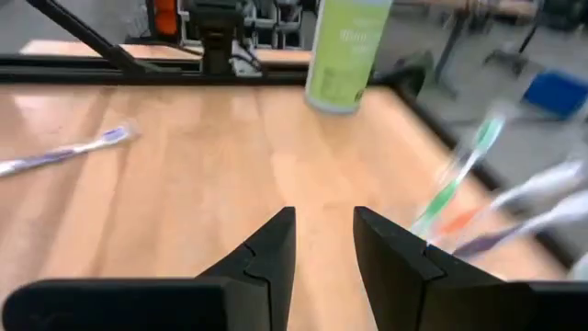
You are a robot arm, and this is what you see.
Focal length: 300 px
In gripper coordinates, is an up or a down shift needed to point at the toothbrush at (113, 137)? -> down
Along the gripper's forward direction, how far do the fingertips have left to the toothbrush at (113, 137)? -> 0.298 m
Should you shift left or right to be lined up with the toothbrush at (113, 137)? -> left
